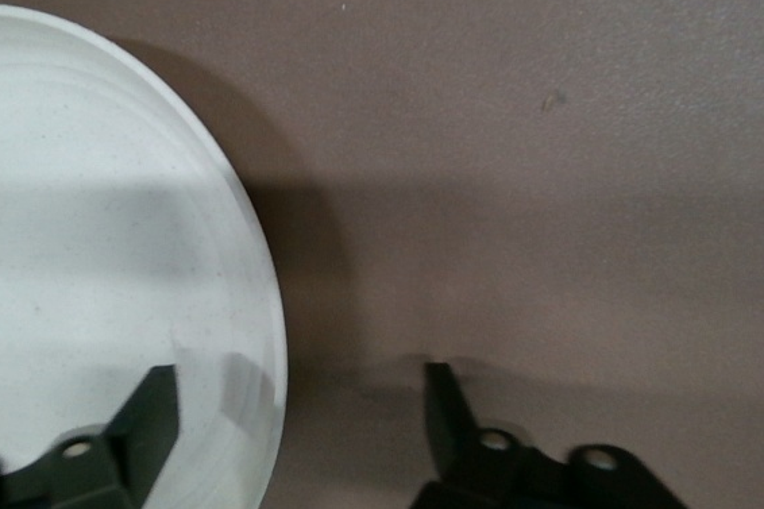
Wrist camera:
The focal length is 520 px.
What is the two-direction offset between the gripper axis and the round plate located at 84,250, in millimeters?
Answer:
73 mm left, 39 mm up
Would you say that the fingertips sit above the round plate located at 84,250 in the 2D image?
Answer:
no
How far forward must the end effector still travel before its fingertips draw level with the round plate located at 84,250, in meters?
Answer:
0.015 m
